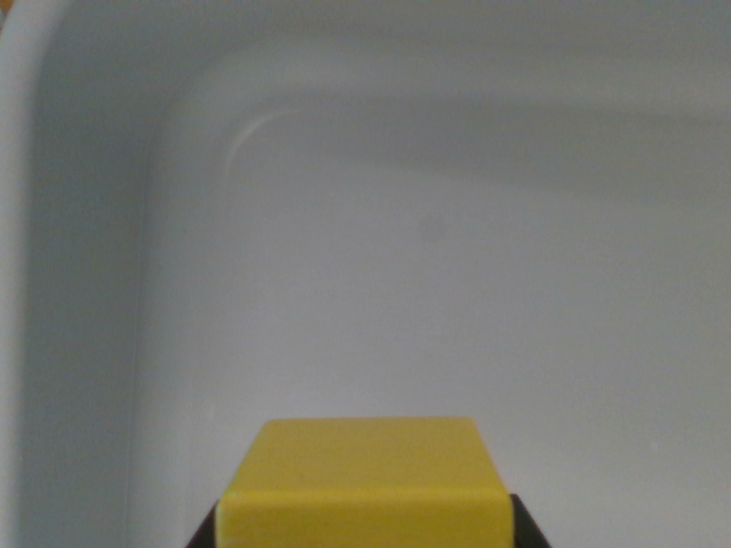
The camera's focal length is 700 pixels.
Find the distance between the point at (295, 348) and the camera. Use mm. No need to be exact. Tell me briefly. Depth: 368 mm.
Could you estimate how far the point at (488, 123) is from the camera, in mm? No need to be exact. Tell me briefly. Looks like 361 mm.
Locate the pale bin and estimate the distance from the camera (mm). (80, 285), 314 mm
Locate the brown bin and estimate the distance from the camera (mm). I don't see a brown bin.
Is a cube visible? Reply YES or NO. YES
